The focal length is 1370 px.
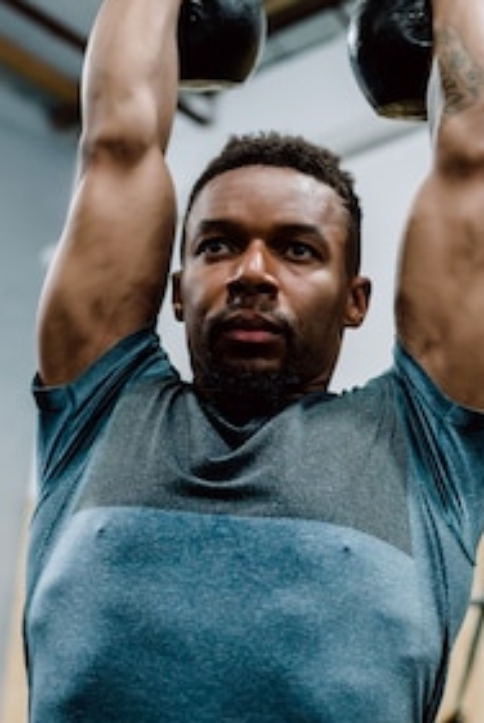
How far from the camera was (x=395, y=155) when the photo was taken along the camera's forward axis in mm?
4825

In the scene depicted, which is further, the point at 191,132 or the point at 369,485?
the point at 191,132

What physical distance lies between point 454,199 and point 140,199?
33 centimetres

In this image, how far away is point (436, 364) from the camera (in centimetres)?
140

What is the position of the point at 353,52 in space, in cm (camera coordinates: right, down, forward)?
(14, -39, 176)

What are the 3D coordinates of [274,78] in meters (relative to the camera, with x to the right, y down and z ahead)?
(0.13, -1.14, 5.64)

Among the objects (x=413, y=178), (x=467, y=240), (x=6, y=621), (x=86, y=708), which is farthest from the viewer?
(x=6, y=621)

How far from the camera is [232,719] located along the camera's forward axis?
114cm

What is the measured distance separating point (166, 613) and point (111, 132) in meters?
0.58

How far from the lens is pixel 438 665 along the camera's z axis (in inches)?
49.5

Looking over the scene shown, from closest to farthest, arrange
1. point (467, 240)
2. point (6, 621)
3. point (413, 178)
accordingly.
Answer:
point (467, 240)
point (413, 178)
point (6, 621)

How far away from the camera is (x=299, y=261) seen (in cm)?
150

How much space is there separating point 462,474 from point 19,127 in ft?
17.1

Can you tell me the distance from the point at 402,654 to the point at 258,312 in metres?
0.41

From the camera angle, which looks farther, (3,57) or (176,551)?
(3,57)

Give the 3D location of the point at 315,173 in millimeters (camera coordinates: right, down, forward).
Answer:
(84, -214, 1591)

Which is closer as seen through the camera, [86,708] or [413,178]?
[86,708]

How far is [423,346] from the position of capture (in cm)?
141

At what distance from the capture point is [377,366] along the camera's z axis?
4498mm

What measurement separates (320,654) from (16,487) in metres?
4.80

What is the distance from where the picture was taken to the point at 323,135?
5.03m

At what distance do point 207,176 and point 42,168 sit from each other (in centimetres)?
480

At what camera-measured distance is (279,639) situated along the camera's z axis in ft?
3.83
